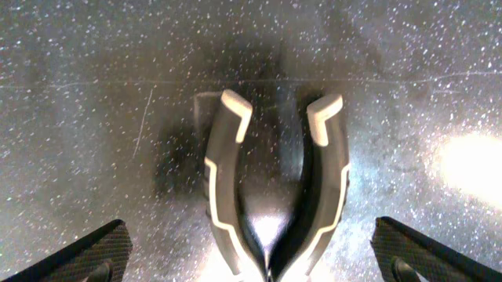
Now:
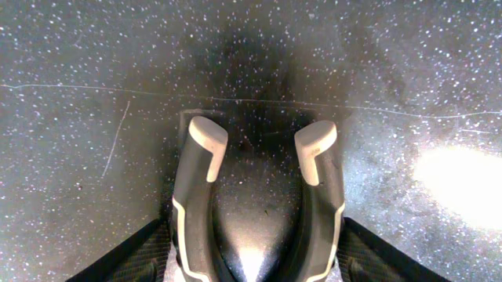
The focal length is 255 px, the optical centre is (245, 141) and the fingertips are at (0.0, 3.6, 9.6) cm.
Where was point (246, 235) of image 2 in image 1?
[257, 200]
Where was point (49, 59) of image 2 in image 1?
[87, 61]
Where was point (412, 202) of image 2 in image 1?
[400, 159]
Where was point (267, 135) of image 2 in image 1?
[267, 109]
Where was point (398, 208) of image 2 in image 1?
[389, 166]
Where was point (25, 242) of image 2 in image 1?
[74, 218]
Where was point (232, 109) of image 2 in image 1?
[236, 89]
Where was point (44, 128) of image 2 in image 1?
[85, 118]
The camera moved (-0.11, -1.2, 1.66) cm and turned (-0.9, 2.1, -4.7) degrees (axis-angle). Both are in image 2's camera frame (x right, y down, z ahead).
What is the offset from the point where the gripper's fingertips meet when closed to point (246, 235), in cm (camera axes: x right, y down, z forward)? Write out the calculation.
Same point in image 1: (257, 200)
Lens distortion: small
With the camera's turn undone = (257, 200) rotated by (0.9, -2.1, 4.7) degrees = (243, 196)
Parallax in y = 196 - 235 = -39 px
Pixels from centre = 196 - 141 = 55 px
Depth = (focal length × move down - pixels from centre × move ahead) / parallax = (255 × (-1.2) - 55 × 1.66) / (-39) = (-306 - 91.3) / (-39) = -397.3 / (-39) = 10.2 cm
Right of the camera = (x - centre x) × depth / focal length = (246 - 245) × 10.2 / 255 = 0.0 cm
Down from the camera = (y - centre y) × depth / focal length = (235 - 141) × 10.2 / 255 = 3.8 cm
From the fingertips = (right, down, depth) - fingertips = (0.0, 3.8, 10.2) - (0.0, 3.6, 9.6) = (0.0, 0.2, 0.6) cm
Between the fingers? yes
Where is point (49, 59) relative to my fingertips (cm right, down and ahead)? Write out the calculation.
Same point in image 1: (87, 61)
Lens distortion: small
With the camera's turn undone = (87, 61) rotated by (0.9, -2.1, 4.7) degrees = (80, 41)
Parallax in x = 80 - 49 = 31 px
Pixels from centre = 80 - 245 = -165 px
Depth = (focal length × move right - pixels from centre × move ahead) / parallax = (255 × (-0.11) - (-165) × 1.66) / 31 = (-28.05 - (-273.9)) / 31 = 245.85 / 31 = 7.9 cm
Right of the camera = (x - centre x) × depth / focal length = (49 - 245) × 7.9 / 255 = -6.1 cm
Down from the camera = (y - centre y) × depth / focal length = (59 - 141) × 7.9 / 255 = -2.5 cm
From the fingertips = (right, down, depth) - fingertips = (-6.1, -2.5, 7.9) - (0.0, 3.6, 9.6) = (-6.1, -6.1, -1.7) cm
Between the fingers? no
